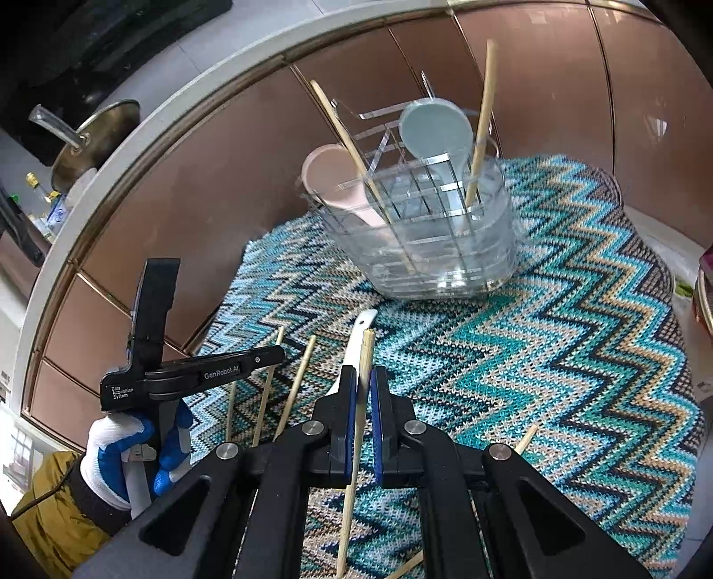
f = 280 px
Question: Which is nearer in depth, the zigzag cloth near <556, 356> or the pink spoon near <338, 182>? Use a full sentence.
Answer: The zigzag cloth near <556, 356> and the pink spoon near <338, 182> differ in depth, and the closer of them is the zigzag cloth.

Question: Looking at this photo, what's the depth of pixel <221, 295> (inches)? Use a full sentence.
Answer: The camera sees pixel <221, 295> at a depth of 20.6 inches.

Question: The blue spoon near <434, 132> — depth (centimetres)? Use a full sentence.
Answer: Relative to the camera, the blue spoon near <434, 132> sits at a depth of 15.4 centimetres.

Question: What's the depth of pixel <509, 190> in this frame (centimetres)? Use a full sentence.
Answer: Measured from the camera, pixel <509, 190> is 27.1 centimetres away.

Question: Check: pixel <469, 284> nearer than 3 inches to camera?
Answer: nope

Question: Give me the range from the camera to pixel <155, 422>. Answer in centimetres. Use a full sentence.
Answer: In this image, the depth of pixel <155, 422> is roughly 13.6 centimetres.

